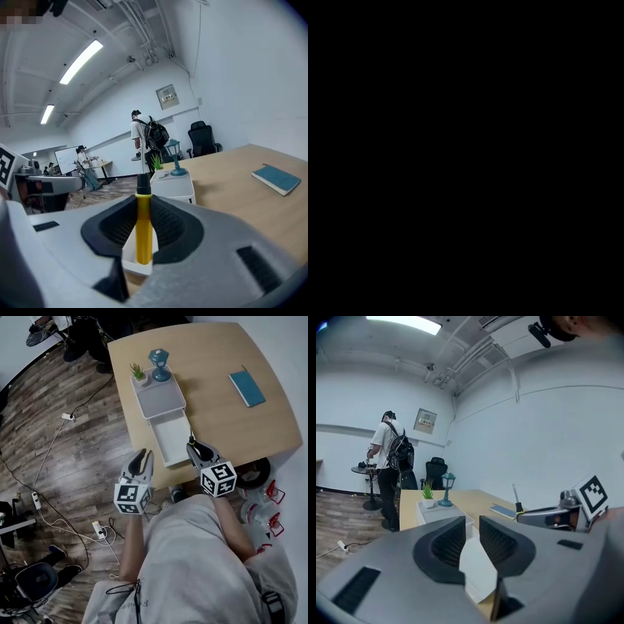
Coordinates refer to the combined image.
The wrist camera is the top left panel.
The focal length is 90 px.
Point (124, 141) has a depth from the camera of 273.0 centimeters.
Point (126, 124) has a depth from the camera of 248.9 centimeters.
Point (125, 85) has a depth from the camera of 217.1 centimeters.
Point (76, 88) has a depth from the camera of 180.2 centimeters.
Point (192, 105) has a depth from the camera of 188.6 centimeters.
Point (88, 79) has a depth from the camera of 172.7 centimeters.
